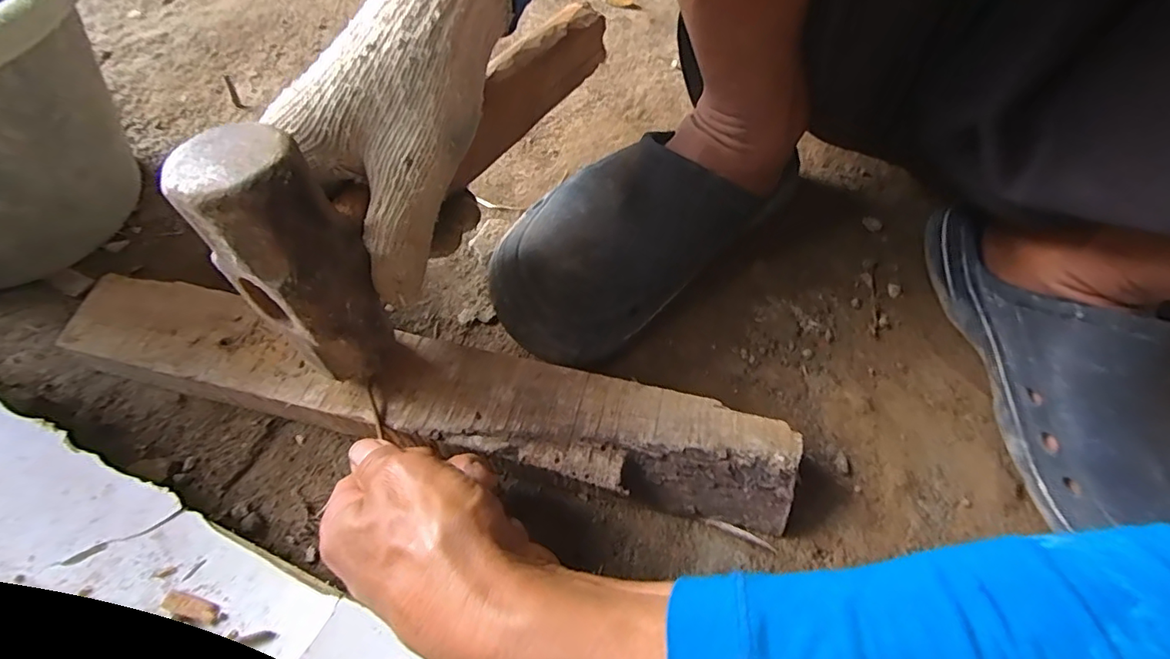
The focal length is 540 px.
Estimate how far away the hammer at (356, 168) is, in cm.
30.0
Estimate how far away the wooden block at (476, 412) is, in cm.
29.0
